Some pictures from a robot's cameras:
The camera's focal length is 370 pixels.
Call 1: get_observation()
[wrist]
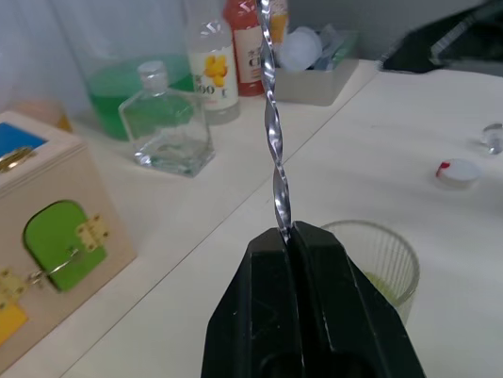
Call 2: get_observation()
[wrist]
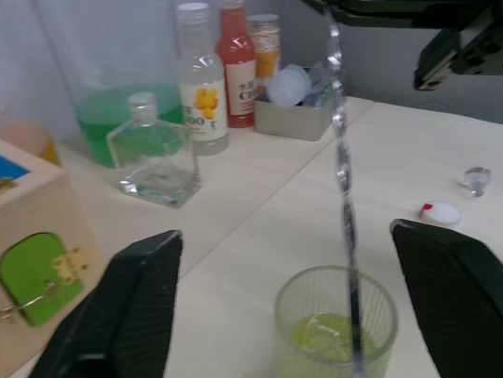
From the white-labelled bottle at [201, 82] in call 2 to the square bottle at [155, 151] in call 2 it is 13.4 cm.
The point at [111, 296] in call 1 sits 32.5 cm from the camera.
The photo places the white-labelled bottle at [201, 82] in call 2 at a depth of 49.5 cm.
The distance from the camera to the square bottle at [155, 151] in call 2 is 41.2 cm.
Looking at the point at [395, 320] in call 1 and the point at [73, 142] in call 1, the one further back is the point at [73, 142] in call 1.
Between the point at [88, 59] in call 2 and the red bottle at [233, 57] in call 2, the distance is 21.5 cm.
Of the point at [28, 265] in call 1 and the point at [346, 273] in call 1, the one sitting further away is the point at [28, 265] in call 1.
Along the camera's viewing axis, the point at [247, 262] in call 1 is 7.2 cm out.
